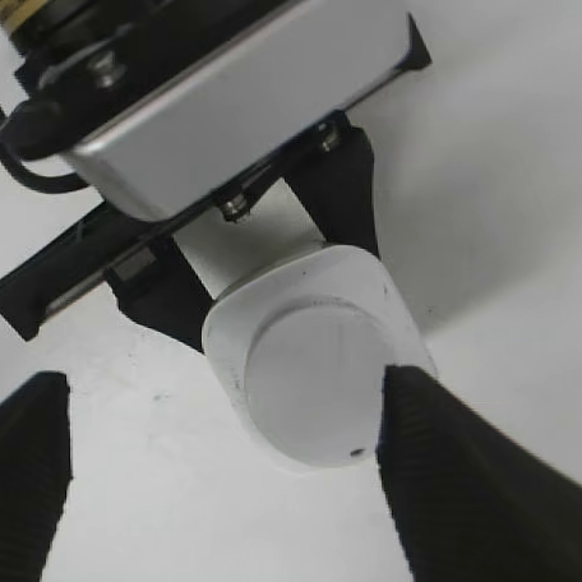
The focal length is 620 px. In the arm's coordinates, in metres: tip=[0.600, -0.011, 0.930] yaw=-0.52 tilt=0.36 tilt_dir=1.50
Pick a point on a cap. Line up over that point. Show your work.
Cap: pixel (320, 363)
Spot straight below the gripper: (241, 382)
Gap right in the picture: about 0.019 m
Gap up in the picture: about 0.005 m
Picture right, in the arm's axes = (cos(yaw), sin(yaw)) = (cos(-0.52), sin(-0.52)) = (0.868, -0.497)
Picture up, in the arm's axes = (-sin(yaw), cos(yaw)) = (0.497, 0.868)
Move = gap right * picture right + gap up * picture up = 0.019 * (0.868, -0.497) + 0.005 * (0.497, 0.868) = (0.019, -0.005) m
Target = tip + move = (0.600, -0.011) + (0.019, -0.005) = (0.619, -0.016) m
Distance to move = sqrt(0.019^2 + (-0.005)^2) = 0.01965 m
Lined up before the move (within 0.02 m)? 0.01965 < 0.02, so yes
